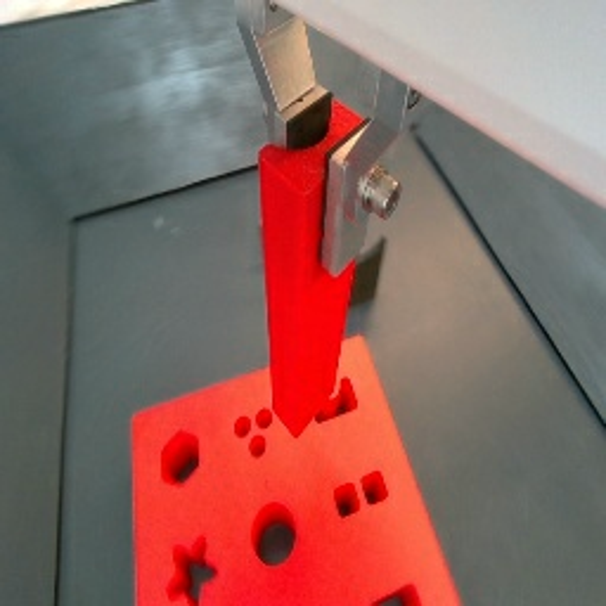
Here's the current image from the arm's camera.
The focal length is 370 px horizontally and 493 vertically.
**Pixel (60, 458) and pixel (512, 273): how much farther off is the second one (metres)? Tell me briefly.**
0.095 m, approximately.

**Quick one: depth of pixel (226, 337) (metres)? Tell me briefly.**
I'd say 0.435 m.

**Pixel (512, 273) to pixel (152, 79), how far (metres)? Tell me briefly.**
Estimated: 0.527 m.

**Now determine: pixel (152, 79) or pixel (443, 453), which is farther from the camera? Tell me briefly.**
It's pixel (152, 79).

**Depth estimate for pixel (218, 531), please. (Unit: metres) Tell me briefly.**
Somewhere near 0.293 m.

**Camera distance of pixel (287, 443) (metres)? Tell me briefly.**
0.324 m.

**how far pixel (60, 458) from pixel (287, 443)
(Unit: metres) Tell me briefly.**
Straight line: 0.233 m.

